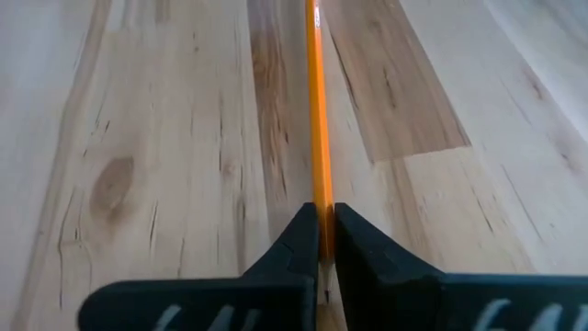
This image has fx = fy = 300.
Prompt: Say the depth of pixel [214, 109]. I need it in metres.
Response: 0.142

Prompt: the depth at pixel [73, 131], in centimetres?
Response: 14.2

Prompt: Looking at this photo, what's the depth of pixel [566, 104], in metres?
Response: 0.128

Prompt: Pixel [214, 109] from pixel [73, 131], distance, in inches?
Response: 2.7

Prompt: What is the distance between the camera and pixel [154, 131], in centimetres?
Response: 13.8

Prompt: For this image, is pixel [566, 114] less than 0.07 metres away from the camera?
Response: No.

